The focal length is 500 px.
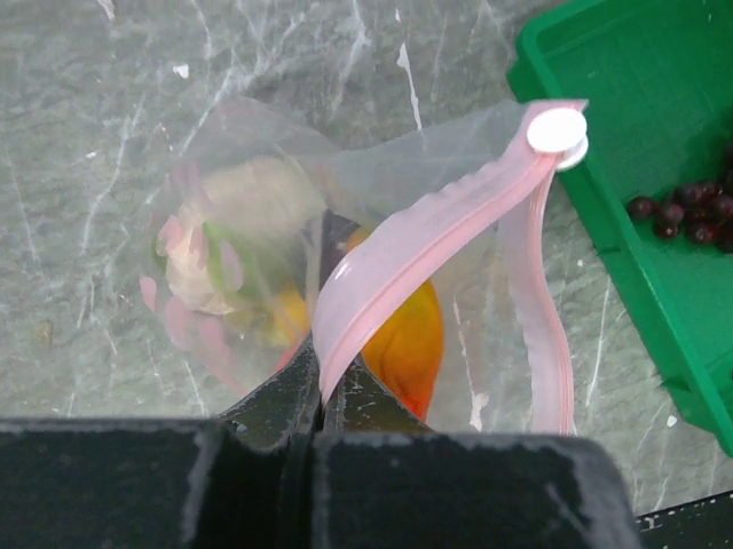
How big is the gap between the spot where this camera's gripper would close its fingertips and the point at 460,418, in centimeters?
28.7

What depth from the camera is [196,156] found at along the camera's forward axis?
377 mm

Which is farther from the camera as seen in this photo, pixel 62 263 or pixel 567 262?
pixel 567 262

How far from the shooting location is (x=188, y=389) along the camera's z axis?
1.225ft

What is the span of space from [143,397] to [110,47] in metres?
0.271

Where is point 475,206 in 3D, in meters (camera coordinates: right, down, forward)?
(0.027, -0.017, 0.122)

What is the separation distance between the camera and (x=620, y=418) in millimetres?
425

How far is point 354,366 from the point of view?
108mm

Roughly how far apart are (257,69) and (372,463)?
1.343ft

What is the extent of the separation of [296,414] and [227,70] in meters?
0.371

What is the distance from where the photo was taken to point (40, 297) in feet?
1.182

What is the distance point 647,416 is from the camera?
429 mm

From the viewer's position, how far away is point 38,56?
1.203ft

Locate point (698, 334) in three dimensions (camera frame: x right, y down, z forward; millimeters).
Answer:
(293, 53, 439)

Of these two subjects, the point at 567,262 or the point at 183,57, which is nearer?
the point at 183,57

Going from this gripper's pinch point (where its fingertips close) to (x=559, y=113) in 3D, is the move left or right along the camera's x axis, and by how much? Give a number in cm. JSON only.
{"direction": "right", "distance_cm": 6.2}

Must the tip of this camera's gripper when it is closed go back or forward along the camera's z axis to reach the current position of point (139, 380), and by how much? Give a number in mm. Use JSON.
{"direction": "forward", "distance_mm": 219}

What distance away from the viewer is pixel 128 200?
1.222 ft

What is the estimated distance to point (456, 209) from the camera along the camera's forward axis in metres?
0.123

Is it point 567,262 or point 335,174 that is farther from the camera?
point 567,262

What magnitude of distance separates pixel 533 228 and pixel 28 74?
399 mm

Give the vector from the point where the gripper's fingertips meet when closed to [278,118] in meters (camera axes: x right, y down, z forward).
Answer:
(-0.060, -0.142, 0.242)

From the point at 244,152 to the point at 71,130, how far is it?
13.2 cm

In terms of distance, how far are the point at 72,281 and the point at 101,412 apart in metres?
0.100

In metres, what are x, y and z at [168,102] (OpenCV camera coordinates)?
(-0.154, -0.134, 0.380)
